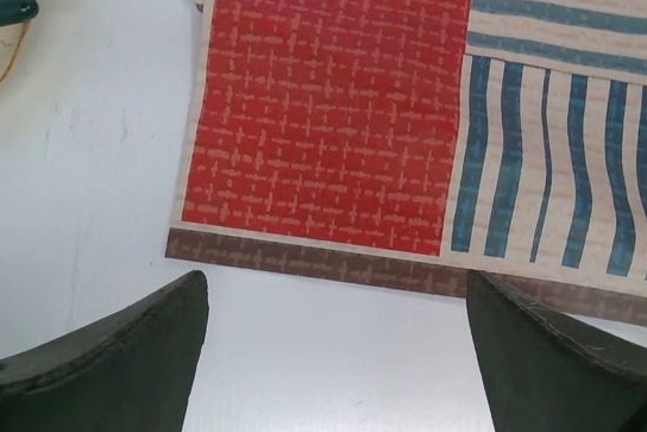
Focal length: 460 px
How much lateral travel brings the tool tip in line with the green-handled utensil?
It comes to 0.18 metres to the left.

How much lateral travel brings the tool tip in line with the striped patchwork placemat @ (419,112)?
It comes to 0.05 metres to the right.

How far should I advance the hand so its fingertips are level with the striped patchwork placemat @ (419,112)?
Approx. 0.15 metres.

How far does the camera sit from the green-handled utensil?
It's roughly 0.26 metres from the lens.

